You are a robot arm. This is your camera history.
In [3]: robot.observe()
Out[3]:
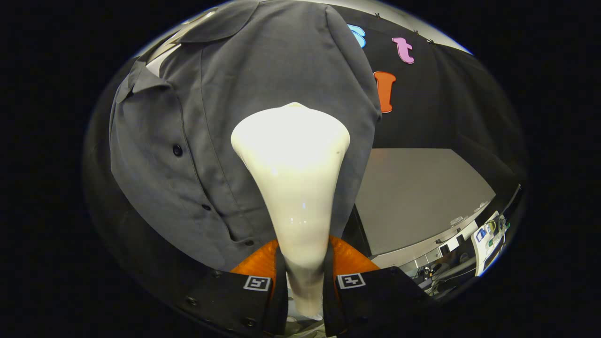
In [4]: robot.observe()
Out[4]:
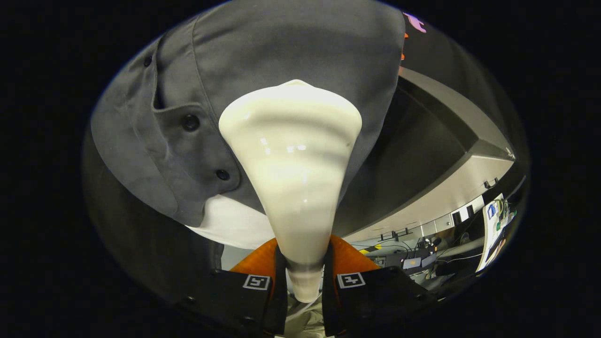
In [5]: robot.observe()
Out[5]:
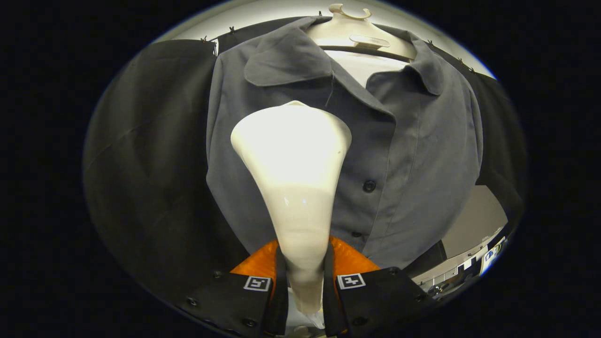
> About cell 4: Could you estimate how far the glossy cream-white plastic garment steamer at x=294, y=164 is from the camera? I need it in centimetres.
10.1
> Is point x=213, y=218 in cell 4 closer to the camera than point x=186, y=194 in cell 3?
no
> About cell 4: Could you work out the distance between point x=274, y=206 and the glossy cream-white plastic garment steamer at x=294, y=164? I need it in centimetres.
3.7
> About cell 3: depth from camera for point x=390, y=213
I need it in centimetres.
23.2
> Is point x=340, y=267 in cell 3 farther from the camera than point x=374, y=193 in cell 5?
no
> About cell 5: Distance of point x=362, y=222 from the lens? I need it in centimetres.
20.4
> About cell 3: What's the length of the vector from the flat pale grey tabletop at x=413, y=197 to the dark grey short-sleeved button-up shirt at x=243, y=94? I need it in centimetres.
35.1
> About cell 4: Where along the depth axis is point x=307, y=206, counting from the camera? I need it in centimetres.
10.2
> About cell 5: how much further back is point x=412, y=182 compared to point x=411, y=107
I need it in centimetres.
4.2
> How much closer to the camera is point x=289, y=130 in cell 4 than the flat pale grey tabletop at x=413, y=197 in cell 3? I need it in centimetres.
16.8
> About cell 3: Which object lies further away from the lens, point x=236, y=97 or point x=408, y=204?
point x=408, y=204
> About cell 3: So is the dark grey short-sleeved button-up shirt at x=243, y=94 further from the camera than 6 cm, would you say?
yes
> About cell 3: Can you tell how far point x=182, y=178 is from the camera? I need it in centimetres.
15.4
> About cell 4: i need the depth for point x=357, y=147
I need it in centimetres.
13.9
